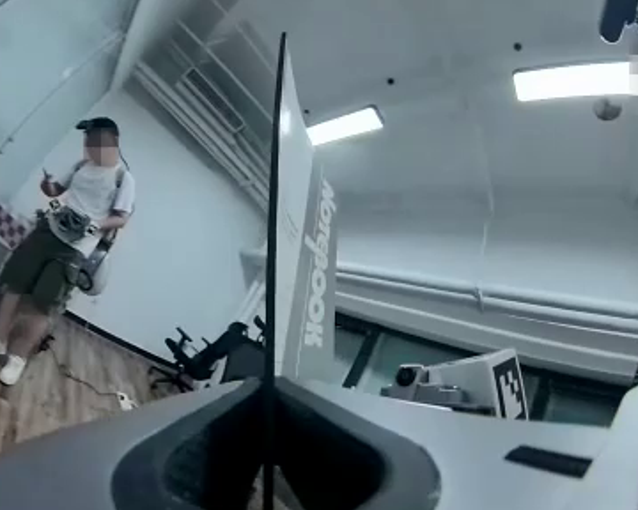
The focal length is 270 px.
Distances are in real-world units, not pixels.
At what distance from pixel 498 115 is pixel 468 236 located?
1169 mm

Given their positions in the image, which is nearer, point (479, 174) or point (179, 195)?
point (479, 174)

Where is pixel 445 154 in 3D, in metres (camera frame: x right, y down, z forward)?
(1.295, -0.977, 2.553)

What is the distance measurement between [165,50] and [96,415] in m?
3.662

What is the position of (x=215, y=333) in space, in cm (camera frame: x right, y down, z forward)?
(-140.3, 111.9, 344.4)

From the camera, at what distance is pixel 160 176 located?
2.722 m

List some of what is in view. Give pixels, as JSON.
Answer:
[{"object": "notebook", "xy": [287, 248]}]

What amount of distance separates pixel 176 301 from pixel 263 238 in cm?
161.0

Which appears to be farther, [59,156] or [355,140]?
[355,140]

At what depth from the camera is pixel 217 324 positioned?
3.463 metres

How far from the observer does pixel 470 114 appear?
200.1cm

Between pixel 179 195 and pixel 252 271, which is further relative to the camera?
pixel 252 271

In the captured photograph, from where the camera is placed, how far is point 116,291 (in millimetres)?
2414

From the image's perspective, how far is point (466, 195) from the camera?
2.868m

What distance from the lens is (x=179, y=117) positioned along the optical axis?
2591mm

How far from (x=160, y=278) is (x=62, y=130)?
195.7 cm

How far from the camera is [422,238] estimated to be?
114.16 inches

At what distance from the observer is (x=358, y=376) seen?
108.91 inches
